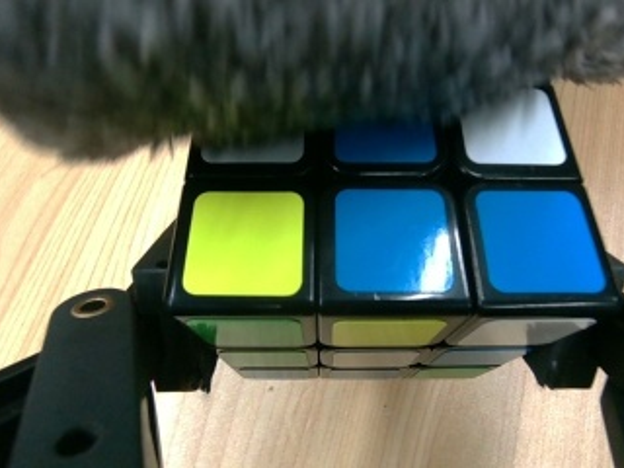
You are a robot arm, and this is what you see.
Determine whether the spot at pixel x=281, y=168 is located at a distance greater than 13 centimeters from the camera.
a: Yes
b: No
b: No

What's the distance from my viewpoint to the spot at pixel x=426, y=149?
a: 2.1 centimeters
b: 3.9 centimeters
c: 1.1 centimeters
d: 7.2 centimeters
d: 7.2 centimeters

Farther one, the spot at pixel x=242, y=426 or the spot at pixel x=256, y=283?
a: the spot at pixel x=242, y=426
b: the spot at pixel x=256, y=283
a: the spot at pixel x=242, y=426

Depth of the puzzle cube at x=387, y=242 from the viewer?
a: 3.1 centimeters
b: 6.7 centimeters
b: 6.7 centimeters

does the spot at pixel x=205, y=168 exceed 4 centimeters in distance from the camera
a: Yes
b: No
a: Yes

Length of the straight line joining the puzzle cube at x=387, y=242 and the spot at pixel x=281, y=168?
2.2 centimeters

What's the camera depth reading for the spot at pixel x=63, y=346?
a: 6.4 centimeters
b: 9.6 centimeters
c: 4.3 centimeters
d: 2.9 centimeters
a: 6.4 centimeters

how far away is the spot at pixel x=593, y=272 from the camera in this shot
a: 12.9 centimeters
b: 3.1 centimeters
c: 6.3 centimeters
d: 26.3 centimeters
c: 6.3 centimeters

